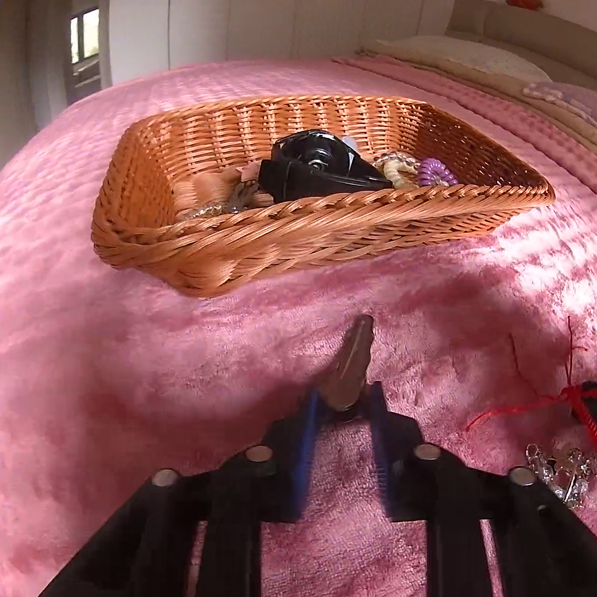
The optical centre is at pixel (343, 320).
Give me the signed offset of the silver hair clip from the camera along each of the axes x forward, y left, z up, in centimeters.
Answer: (13.4, -0.3, -1.8)
